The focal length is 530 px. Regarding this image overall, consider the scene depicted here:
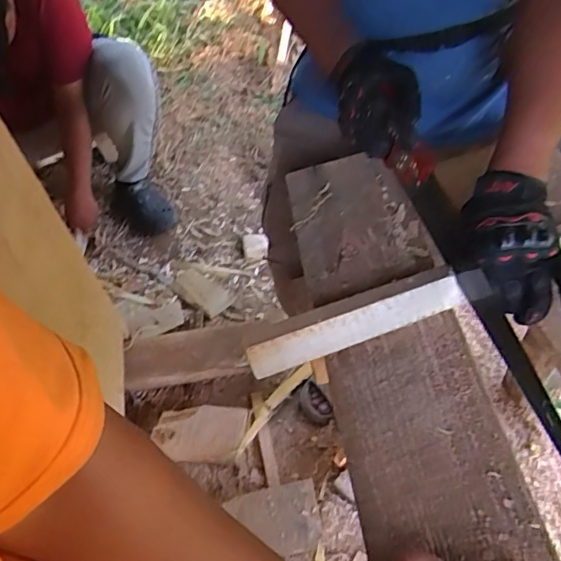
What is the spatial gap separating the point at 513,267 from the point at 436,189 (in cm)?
12.1

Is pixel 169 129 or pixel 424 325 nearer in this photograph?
pixel 424 325

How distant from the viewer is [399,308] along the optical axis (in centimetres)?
58.1

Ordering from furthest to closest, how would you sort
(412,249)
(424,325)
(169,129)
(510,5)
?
(169,129) > (510,5) > (412,249) > (424,325)

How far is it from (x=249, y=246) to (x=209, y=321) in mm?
317

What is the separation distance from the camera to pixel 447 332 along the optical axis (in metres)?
0.597

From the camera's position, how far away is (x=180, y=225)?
1721 millimetres

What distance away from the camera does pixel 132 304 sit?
153.2 centimetres

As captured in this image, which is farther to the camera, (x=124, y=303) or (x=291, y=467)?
(x=124, y=303)

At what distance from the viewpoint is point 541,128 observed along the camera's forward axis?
609 mm

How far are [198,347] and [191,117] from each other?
3.209 feet

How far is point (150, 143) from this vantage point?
1548 millimetres

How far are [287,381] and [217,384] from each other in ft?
0.591

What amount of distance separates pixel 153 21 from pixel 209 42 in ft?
0.782

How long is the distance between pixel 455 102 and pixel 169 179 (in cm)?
121.0

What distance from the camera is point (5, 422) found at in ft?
0.739

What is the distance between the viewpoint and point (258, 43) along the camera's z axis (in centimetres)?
214.6

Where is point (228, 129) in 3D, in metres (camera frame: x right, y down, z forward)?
(-0.188, -0.541, 1.914)

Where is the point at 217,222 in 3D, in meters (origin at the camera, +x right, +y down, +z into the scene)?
(-0.207, -0.189, 1.737)

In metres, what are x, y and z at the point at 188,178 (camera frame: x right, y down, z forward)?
(-0.318, -0.354, 1.851)

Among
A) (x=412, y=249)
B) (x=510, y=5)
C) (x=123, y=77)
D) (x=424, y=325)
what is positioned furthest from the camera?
(x=123, y=77)

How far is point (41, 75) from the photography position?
1.432m

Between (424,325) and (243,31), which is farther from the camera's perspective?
(243,31)
